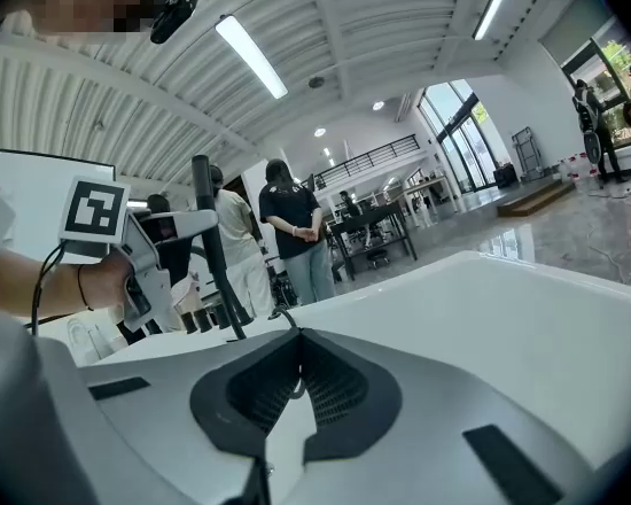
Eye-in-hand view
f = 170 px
Query: Please tell me whether the spot at [441, 297] or the spot at [458, 217] is farther from the camera.
Result: spot at [458, 217]
Query: How far into the scene is the spot at [212, 209], counting from the camera (cm)? Number only.
Result: 22.7
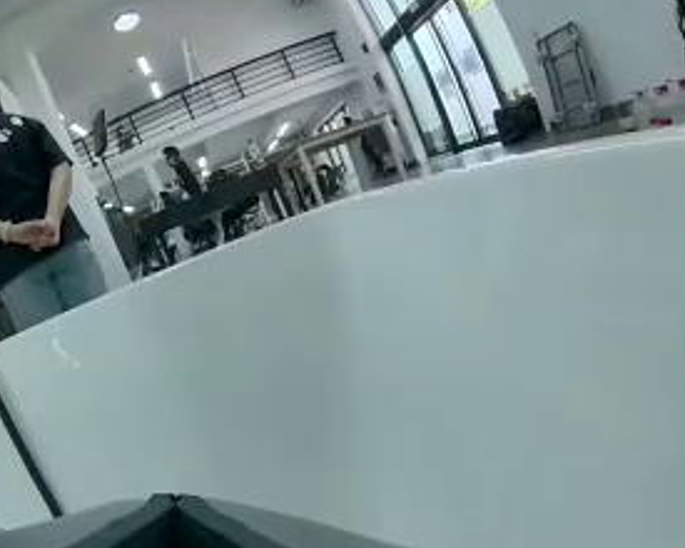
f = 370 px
Query: Please tell me whether the spot at [23, 260] or the spot at [6, 444] is farther from the camera.
Result: spot at [23, 260]
Query: How far into the scene is the spot at [100, 377], counting from the camera (cm)? Number only.
Result: 36.4
